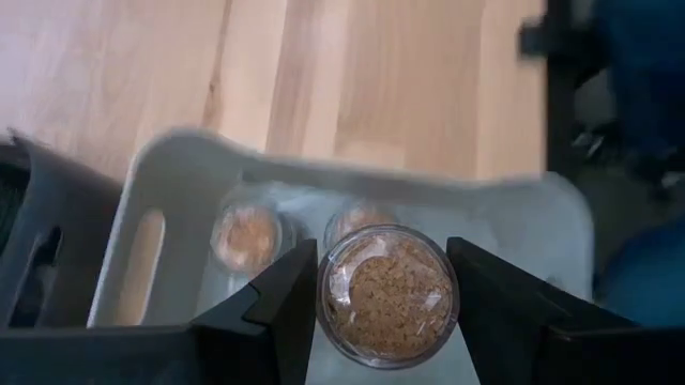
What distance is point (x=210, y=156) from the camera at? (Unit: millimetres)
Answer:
It's about 195 millimetres away.
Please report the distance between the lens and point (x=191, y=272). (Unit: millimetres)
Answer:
Approximately 204 millimetres.
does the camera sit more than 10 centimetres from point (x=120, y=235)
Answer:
Yes
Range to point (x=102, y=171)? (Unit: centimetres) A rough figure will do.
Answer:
Depth: 24 centimetres.
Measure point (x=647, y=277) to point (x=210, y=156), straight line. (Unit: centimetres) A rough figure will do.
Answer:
Close to 29 centimetres.
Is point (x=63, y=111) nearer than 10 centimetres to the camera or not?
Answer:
No
